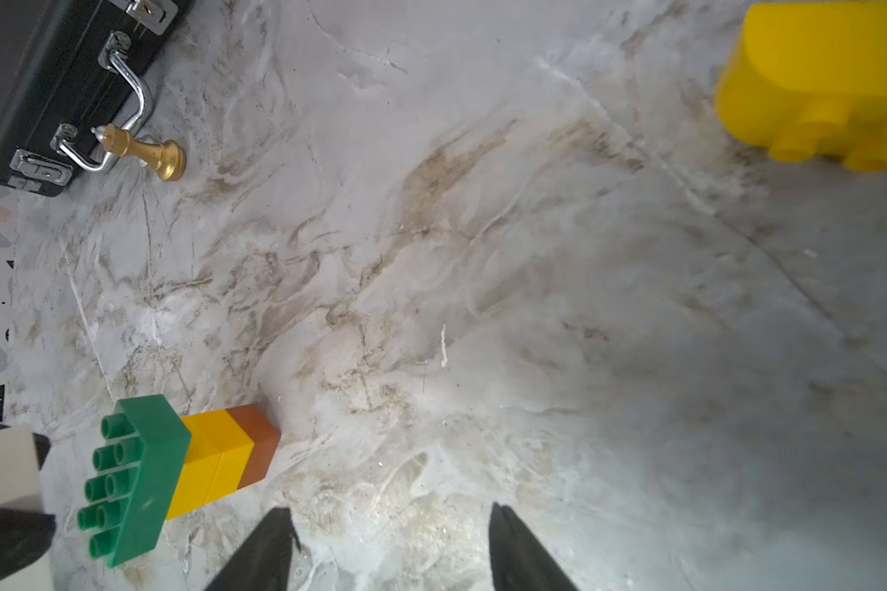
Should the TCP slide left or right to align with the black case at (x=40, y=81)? Left
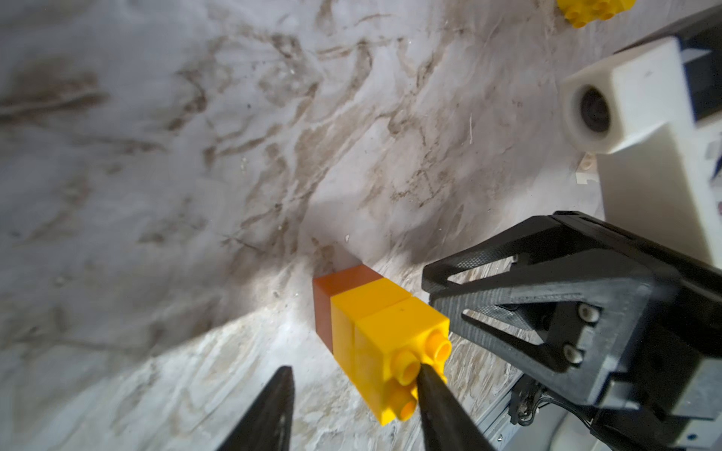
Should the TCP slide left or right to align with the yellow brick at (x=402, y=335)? Right
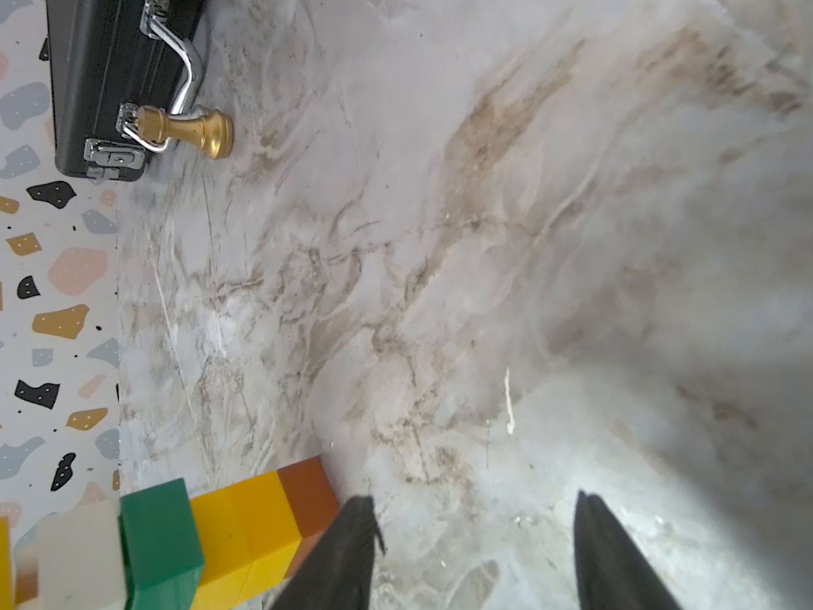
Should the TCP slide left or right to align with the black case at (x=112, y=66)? Left
